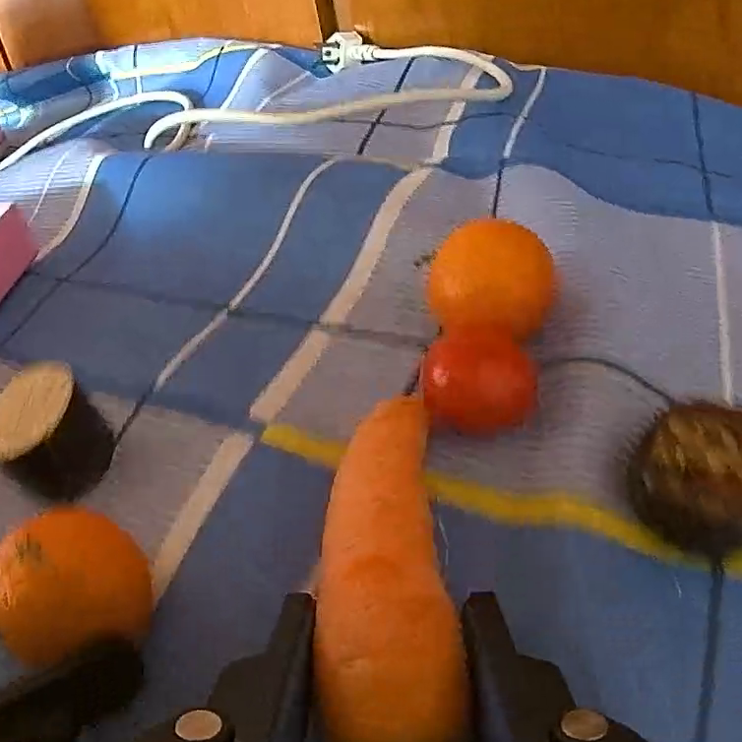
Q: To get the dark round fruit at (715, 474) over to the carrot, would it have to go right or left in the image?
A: left
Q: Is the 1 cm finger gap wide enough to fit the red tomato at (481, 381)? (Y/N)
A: N
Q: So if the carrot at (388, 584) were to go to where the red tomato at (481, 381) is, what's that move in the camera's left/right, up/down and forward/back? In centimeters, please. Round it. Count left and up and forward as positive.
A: (-2, +4, +4)
